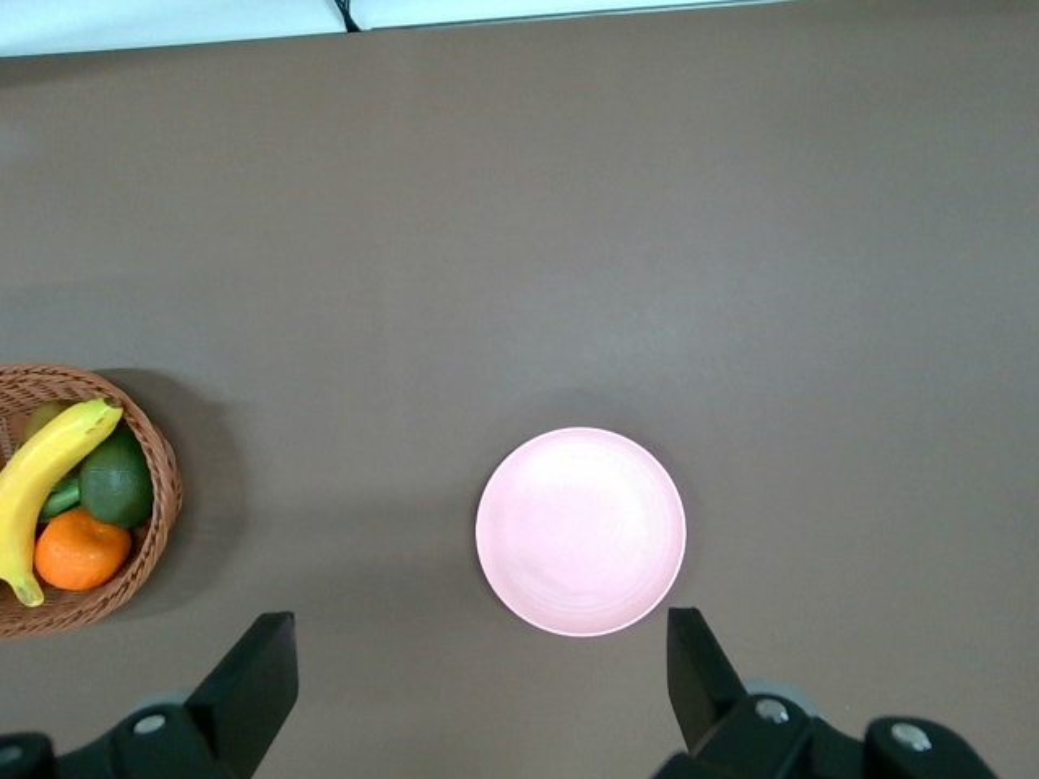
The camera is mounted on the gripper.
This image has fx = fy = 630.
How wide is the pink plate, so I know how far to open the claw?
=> roughly 197 mm
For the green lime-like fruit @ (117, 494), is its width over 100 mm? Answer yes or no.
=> no
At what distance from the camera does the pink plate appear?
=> roughly 607 mm
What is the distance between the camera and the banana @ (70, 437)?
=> roughly 535 mm
